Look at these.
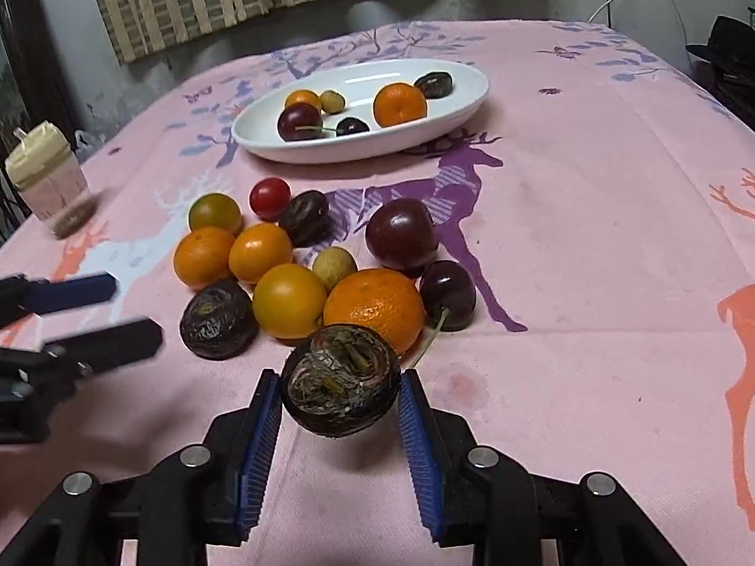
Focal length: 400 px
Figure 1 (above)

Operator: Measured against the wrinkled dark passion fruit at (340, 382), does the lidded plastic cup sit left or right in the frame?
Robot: Left
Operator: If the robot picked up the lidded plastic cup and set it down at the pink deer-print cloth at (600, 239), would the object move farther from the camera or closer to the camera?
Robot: Closer
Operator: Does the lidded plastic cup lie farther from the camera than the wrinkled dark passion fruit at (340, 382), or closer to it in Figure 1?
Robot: Farther
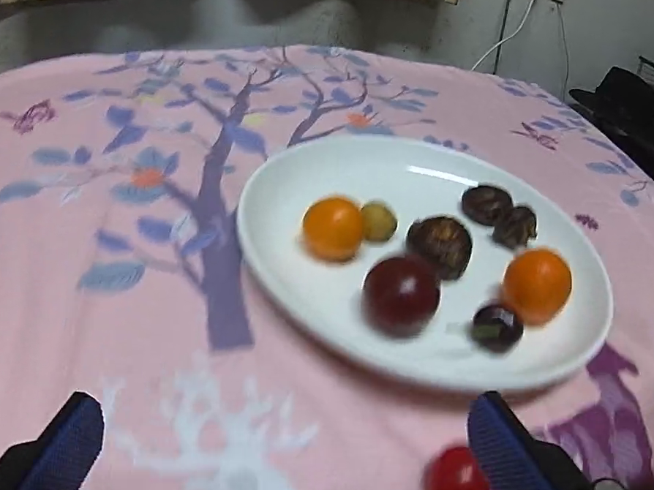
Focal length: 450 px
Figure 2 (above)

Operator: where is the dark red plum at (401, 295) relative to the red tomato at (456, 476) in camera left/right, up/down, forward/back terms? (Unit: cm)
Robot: Left by 1.3 cm, up by 7.4 cm and forward by 5.6 cm
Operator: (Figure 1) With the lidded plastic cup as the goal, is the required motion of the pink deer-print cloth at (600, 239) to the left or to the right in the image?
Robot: Left
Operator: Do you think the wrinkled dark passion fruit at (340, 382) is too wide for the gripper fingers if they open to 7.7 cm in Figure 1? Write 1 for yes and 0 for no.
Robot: 0
